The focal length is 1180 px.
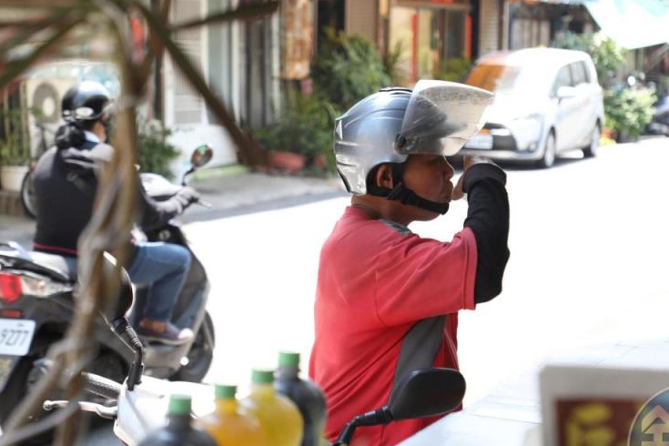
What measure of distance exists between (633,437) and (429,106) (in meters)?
1.55

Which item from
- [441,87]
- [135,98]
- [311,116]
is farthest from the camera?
[311,116]

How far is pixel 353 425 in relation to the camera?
260cm

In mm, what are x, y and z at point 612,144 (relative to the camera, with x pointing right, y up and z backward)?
(5258, 1491, -22273)

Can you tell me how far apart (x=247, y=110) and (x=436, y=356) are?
46.8 feet

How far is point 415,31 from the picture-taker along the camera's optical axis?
22.1 metres

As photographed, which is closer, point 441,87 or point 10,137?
point 441,87

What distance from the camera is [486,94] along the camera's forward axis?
2986 millimetres

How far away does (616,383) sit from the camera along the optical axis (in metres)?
1.46

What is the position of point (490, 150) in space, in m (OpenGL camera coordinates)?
(2.35, 1.09, -17.76)

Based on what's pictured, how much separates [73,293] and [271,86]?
12380mm

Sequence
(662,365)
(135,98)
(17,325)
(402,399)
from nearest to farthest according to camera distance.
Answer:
1. (135,98)
2. (662,365)
3. (402,399)
4. (17,325)

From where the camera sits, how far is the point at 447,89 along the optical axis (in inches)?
115

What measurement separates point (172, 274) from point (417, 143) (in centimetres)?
300

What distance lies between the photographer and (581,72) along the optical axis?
64.4 feet

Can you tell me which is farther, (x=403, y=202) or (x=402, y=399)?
(x=403, y=202)

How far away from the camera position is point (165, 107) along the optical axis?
48.2 feet

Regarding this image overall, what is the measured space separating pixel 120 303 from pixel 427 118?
87 cm

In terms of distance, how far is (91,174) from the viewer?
17.2 feet

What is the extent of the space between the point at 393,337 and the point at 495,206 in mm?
419

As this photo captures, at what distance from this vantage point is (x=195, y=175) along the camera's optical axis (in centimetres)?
1477

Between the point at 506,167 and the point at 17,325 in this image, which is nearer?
the point at 17,325

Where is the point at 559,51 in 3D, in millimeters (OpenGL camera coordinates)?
(3733, 2848, -19558)
